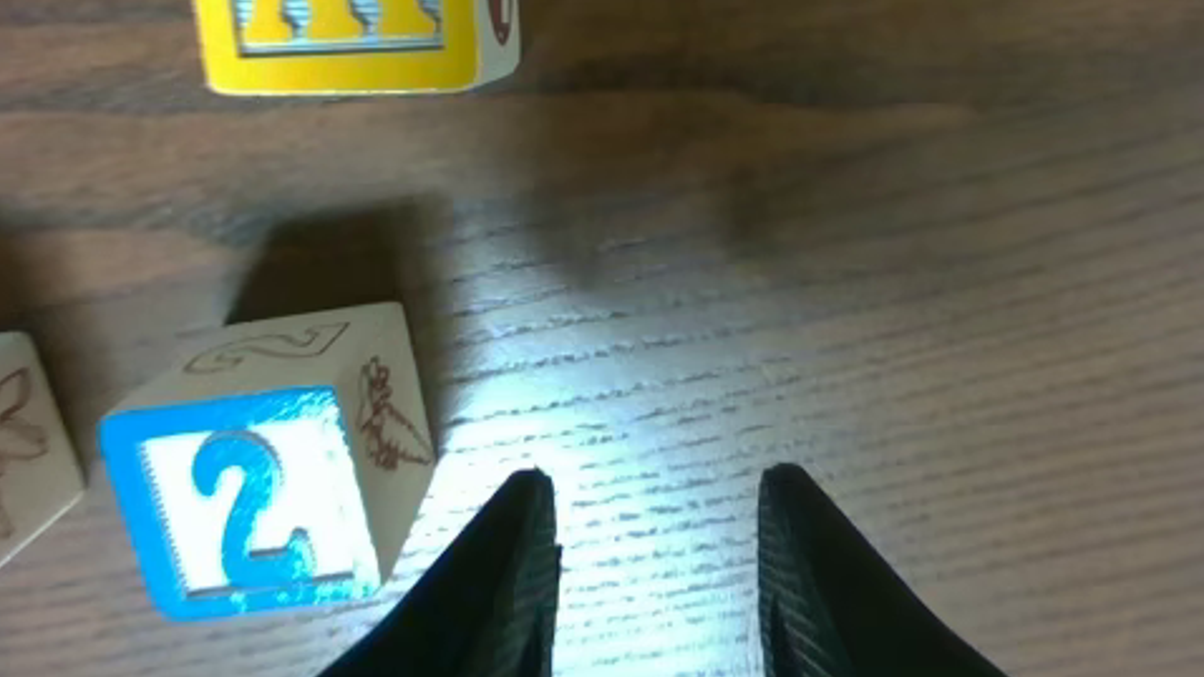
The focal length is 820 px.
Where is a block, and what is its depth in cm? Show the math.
Pixel: (270, 459)
Opposite edges: (116, 490), (430, 442)
Size in the image = √((430 - 116)² + (490 - 442)²) = 318 px
Actual size ≈ 4.1 cm
Depth = focal length · actual size / size in the image = 820 · 4.1 / 318 = 10.6 cm
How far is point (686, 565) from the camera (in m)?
0.138
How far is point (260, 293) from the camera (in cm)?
12.6
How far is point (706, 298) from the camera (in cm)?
12.7
